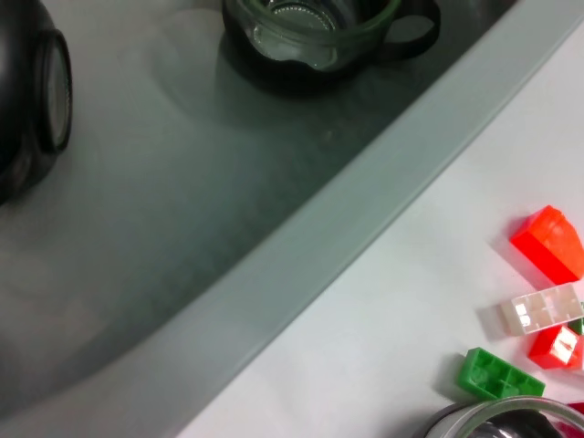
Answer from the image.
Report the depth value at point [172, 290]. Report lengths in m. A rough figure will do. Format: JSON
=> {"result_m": 0.22}
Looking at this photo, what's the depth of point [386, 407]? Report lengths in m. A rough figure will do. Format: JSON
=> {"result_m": 0.23}
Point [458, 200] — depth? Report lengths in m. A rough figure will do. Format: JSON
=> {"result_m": 0.26}
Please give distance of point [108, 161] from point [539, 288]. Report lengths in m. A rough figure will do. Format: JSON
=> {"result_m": 0.20}
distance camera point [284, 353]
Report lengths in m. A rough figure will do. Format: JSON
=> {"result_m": 0.22}
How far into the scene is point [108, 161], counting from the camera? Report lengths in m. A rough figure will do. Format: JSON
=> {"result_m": 0.23}
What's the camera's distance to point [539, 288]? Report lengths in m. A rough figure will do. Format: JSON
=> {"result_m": 0.25}
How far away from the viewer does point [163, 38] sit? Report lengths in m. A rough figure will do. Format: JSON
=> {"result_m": 0.26}
